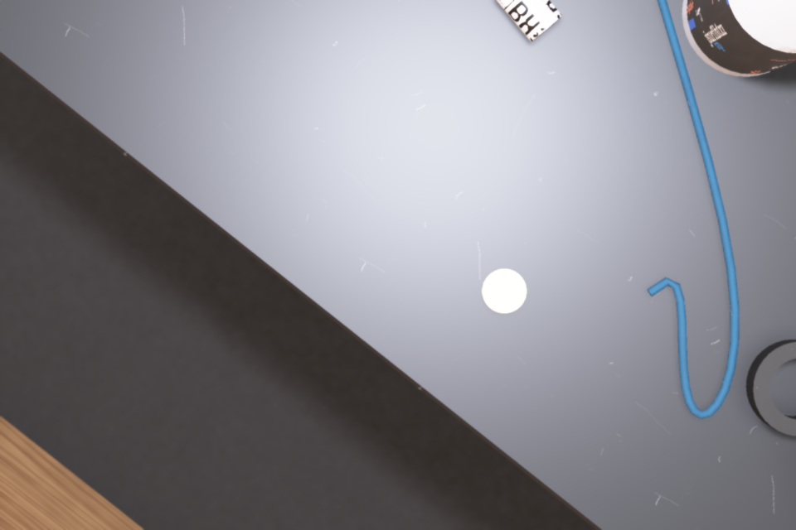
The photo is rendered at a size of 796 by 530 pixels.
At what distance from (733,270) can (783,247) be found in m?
0.030

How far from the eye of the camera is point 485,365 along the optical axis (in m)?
0.928

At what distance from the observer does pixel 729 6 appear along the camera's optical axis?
2.638ft

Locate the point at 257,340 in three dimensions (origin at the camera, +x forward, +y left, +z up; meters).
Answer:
(1.643, 0.131, -0.071)

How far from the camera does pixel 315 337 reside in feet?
5.390

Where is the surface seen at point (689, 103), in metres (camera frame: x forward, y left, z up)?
(0.921, -0.153, 0.084)

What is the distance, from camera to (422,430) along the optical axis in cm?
164.5

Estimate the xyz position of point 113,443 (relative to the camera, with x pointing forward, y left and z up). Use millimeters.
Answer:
(1645, 266, -167)

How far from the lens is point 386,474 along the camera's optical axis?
1.645m

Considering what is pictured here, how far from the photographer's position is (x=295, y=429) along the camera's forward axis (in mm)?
1645

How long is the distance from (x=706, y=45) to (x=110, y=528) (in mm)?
863

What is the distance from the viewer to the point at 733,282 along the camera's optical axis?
3.025 ft

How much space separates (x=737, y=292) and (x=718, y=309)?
1.3 centimetres

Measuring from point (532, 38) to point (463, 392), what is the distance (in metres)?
0.189

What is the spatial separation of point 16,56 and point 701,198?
367mm

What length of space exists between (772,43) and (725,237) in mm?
155

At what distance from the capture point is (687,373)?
92.4cm

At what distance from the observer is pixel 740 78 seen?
0.925 meters
